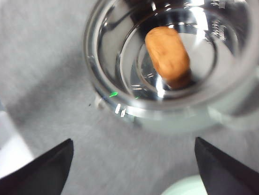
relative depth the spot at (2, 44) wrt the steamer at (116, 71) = 25.1 cm
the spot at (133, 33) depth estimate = 34.3 cm
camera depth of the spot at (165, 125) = 26.3 cm
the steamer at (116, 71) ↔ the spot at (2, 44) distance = 42.1 cm
